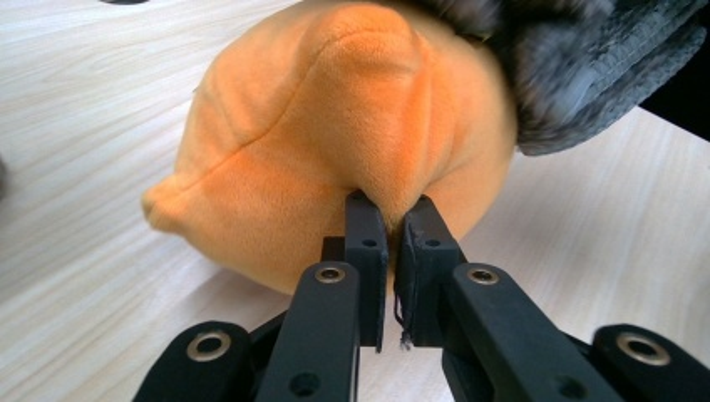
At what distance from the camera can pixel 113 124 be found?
0.674 ft

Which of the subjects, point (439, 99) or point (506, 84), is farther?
point (506, 84)

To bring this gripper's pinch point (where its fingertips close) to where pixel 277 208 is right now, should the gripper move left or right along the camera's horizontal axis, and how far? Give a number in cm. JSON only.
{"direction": "left", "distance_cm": 3.2}

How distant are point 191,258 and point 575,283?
19.4 centimetres

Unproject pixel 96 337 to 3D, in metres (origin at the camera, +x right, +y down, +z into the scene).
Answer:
(-0.099, 0.052, 0.138)

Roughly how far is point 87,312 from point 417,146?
5.70 inches

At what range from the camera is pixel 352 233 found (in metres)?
0.083

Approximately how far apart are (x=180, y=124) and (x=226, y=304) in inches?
4.65

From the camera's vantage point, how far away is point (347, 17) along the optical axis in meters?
0.080

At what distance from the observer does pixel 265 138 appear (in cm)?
9.7

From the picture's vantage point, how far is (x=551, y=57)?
0.118 m

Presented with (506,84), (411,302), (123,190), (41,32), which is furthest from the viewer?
(41,32)

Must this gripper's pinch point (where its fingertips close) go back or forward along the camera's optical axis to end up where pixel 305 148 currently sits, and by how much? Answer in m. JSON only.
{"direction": "back", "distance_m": 0.018}

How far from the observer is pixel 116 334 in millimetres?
140

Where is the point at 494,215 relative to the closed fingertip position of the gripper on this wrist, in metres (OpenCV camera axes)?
(0.073, 0.001, 0.100)

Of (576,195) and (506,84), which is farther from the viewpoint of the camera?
(576,195)

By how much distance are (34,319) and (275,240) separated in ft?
0.358

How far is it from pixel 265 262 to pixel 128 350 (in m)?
0.074

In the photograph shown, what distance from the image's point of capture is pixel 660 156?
282mm

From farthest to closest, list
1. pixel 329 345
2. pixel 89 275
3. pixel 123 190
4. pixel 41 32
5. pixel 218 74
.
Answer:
pixel 41 32 > pixel 123 190 > pixel 89 275 > pixel 218 74 > pixel 329 345

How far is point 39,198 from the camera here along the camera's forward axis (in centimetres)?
16.9

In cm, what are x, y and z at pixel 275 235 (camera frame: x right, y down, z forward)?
(-2.3, 1.0, 10.6)

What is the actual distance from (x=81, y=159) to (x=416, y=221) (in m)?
0.187

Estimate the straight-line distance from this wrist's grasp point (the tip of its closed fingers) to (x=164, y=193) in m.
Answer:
0.072

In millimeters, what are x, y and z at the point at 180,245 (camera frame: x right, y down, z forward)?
(-81, 20, 167)

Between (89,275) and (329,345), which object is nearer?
(329,345)

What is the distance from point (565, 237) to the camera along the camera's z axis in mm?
212
